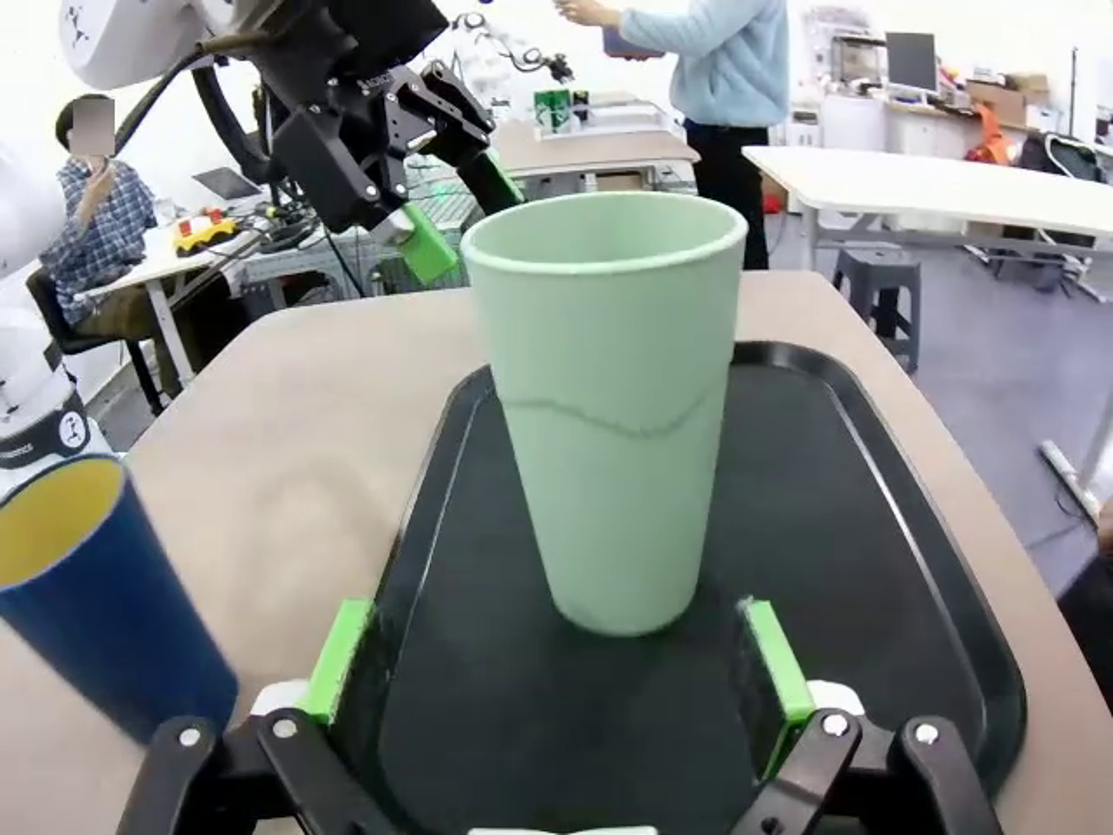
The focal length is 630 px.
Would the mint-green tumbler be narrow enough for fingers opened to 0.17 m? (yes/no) Yes.
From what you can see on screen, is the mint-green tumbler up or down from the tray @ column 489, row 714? up
